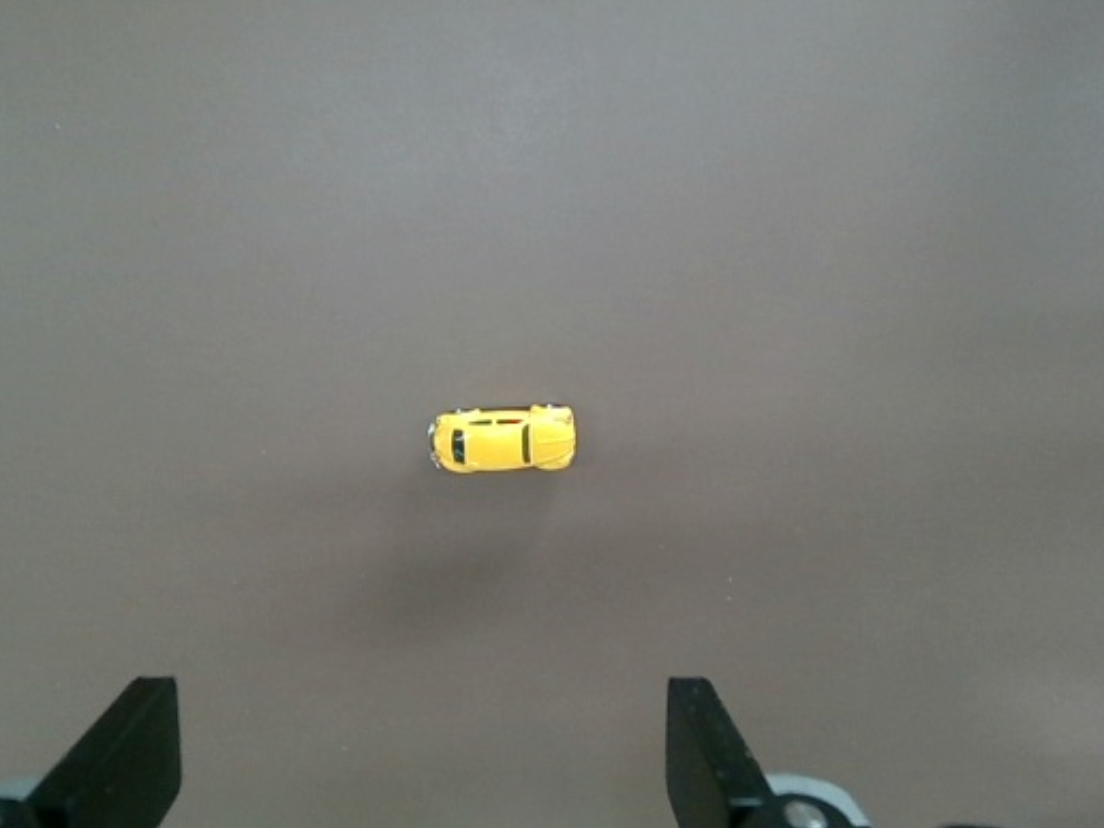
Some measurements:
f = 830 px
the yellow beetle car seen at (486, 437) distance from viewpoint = 604 mm.
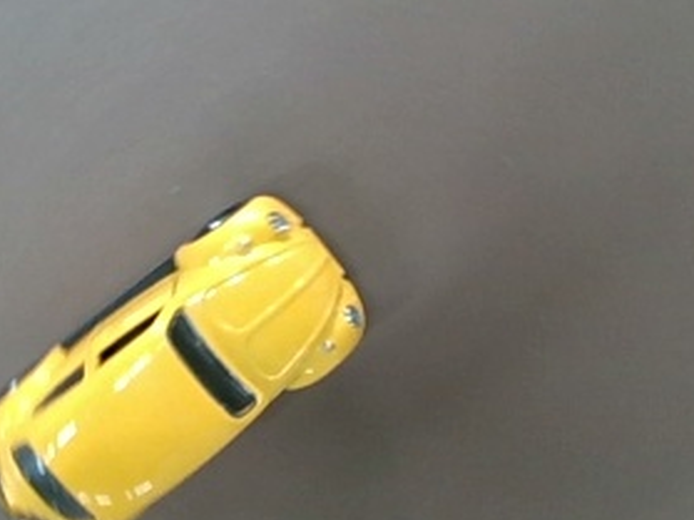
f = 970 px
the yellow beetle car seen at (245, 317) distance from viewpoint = 233 mm.
